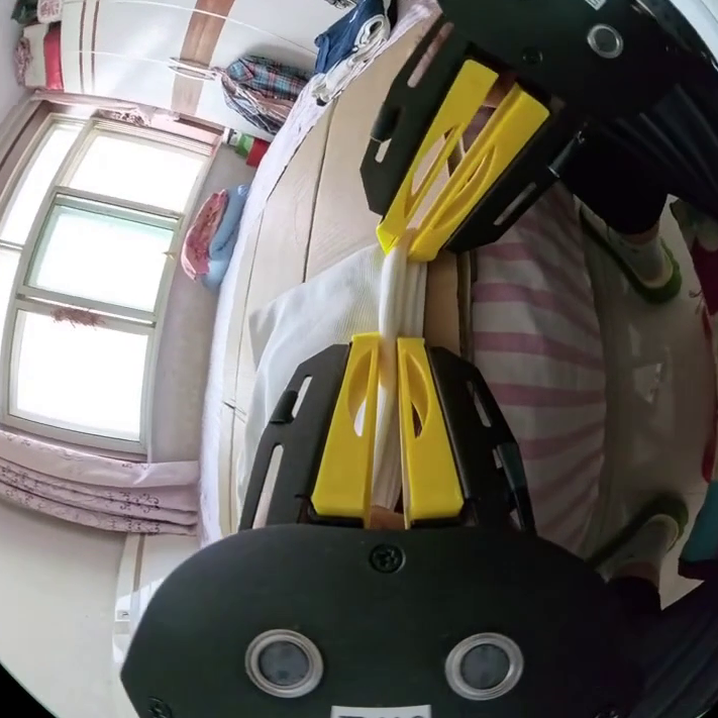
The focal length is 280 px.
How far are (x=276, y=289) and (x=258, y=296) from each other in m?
0.222

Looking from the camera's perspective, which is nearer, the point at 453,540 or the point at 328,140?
the point at 453,540

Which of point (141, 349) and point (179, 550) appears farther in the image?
point (141, 349)

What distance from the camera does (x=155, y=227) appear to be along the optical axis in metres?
2.625

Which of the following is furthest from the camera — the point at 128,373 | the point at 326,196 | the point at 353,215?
the point at 128,373

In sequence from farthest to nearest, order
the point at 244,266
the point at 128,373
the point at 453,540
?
the point at 128,373
the point at 244,266
the point at 453,540

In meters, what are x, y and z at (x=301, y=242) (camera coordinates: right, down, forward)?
(-0.126, -0.246, 0.569)

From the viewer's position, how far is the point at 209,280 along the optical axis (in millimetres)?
2354

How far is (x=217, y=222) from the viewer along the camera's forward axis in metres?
2.082

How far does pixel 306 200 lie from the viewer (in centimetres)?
59.9

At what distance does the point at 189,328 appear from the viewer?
2562 mm

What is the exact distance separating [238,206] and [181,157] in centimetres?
199.7

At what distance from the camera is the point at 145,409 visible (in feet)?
7.723

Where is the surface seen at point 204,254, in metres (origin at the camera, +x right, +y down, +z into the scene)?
(-1.303, -0.842, 2.080)

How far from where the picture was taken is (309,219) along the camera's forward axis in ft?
1.810

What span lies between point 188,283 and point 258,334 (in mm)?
2641

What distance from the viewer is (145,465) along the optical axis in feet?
6.999

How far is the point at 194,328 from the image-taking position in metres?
2.582

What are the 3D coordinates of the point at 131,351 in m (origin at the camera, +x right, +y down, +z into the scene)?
(-2.413, -0.033, 2.468)

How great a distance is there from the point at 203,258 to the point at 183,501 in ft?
7.185

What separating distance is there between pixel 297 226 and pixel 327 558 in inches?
26.90

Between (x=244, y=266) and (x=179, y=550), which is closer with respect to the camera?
(x=244, y=266)

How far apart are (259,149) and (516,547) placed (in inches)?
152.77
